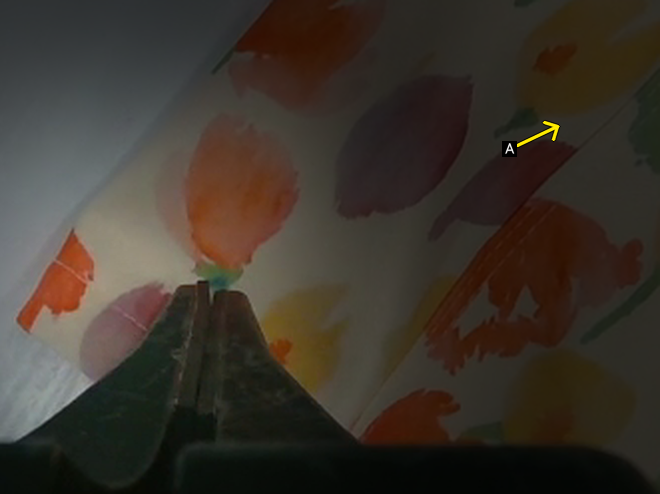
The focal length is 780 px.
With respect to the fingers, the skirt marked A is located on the right.
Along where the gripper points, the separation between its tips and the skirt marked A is 1 inch.
